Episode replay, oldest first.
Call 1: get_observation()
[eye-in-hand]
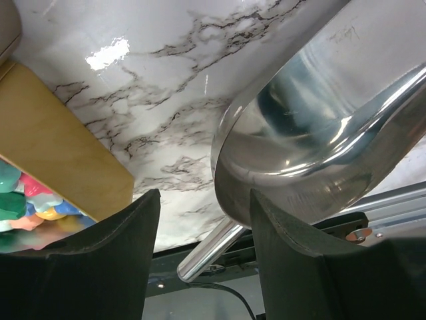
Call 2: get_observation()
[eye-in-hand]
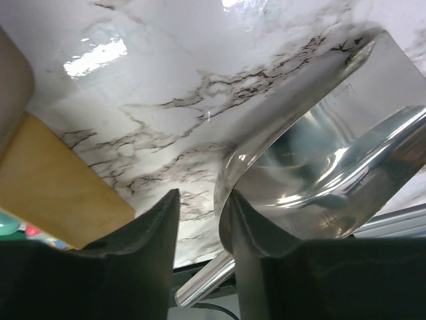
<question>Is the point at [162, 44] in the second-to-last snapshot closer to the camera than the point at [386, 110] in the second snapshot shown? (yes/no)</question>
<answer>Yes</answer>
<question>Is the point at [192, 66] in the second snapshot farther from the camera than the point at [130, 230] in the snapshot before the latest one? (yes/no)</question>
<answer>Yes</answer>
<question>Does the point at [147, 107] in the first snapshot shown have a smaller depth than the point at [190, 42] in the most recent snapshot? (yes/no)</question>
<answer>No</answer>
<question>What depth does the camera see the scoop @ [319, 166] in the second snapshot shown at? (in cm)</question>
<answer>18.3</answer>
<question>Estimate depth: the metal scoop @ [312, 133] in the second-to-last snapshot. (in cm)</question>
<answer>18.2</answer>
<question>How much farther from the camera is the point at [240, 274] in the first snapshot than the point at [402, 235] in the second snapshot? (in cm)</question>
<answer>6.7</answer>
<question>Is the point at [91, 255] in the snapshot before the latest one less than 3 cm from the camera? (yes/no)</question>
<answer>No</answer>
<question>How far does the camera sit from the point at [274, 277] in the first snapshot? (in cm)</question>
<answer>9.3</answer>
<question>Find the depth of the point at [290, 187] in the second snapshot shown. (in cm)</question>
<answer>19.1</answer>
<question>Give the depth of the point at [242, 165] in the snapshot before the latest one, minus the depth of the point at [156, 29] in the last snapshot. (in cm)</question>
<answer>9.2</answer>
